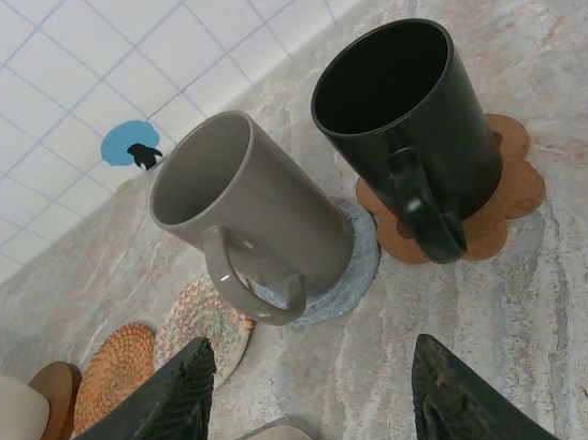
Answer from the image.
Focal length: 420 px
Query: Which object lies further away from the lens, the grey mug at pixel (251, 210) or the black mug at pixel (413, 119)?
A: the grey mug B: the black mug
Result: A: the grey mug
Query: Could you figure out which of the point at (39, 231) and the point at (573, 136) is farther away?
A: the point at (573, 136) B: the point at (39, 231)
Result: B: the point at (39, 231)
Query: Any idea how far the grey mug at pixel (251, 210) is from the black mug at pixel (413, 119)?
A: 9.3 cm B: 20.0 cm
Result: A: 9.3 cm
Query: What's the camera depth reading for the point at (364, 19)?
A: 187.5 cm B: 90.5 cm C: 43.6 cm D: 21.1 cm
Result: C: 43.6 cm
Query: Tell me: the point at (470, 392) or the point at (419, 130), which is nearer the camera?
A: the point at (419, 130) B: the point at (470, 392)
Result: B: the point at (470, 392)
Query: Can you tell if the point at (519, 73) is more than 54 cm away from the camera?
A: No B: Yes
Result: A: No
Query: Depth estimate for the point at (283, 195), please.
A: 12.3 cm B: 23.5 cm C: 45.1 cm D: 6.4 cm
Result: B: 23.5 cm
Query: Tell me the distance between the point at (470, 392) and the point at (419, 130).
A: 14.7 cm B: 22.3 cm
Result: A: 14.7 cm
